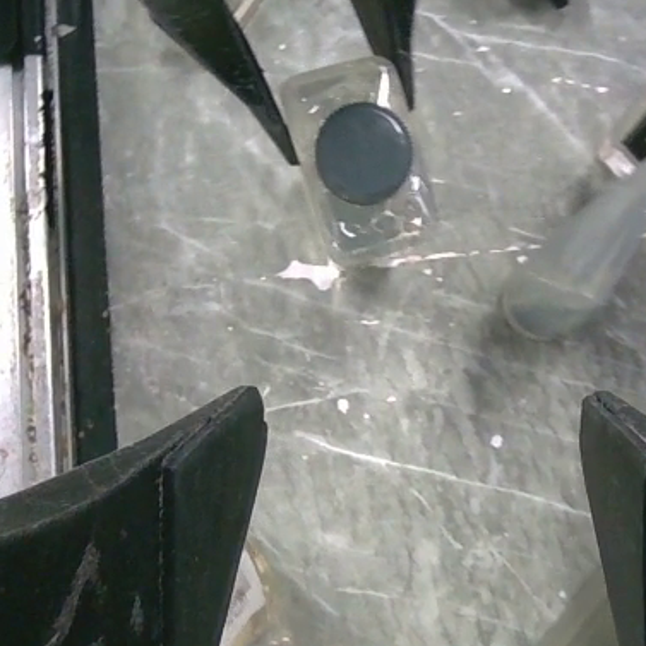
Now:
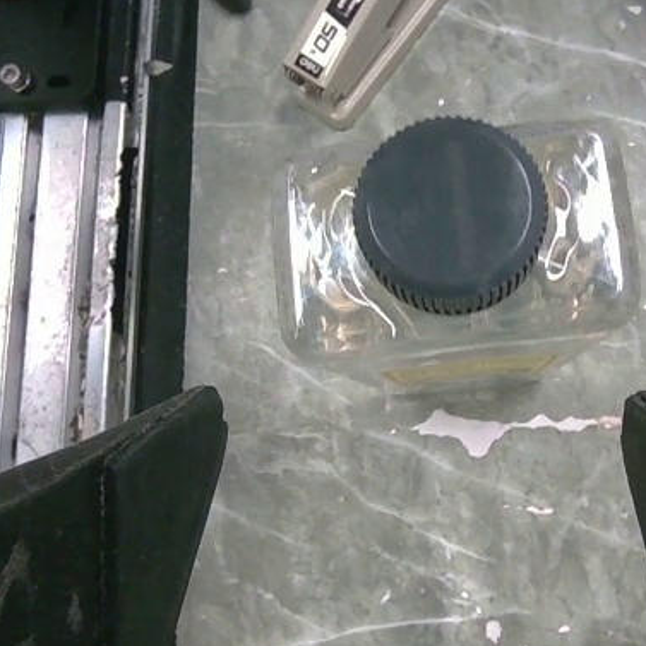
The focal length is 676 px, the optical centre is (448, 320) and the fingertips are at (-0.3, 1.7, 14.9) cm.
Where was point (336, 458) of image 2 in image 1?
[224, 300]
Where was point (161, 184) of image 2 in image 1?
[75, 117]
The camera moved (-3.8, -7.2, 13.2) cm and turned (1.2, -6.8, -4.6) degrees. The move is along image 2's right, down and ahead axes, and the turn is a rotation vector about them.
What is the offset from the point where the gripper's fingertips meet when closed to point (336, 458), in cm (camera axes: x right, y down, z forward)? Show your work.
In image 1: (224, 300)
Lens distortion: small
Without the rotation = (224, 300) rotated by (-1.2, 6.8, 4.6) degrees = (312, 300)
Shift in y = 300 - 458 = -158 px
Pixels from centre = 300 - 320 = -20 px
Depth = (focal length * move down - pixels from centre * move ahead) / shift = (676 * (-7.2) - (-20) * 13.2) / (-158) = (-4867.2 - (-264)) / (-158) = -4603.2 / (-158) = 29.1 cm
Right of the camera = (x - centre x) * depth / focal length = (336 - 448) * 29.1 / 676 = -4.8 cm
Down from the camera = (y - centre y) * depth / focal length = (458 - 320) * 29.1 / 676 = 5.9 cm
Offset = (right, down, depth) - fingertips = (-4.8, 5.9, 29.1) - (-0.3, 1.7, 14.9) = (-4.5, 4.2, 14.2) cm
Would the fingertips close on that exact spot? no
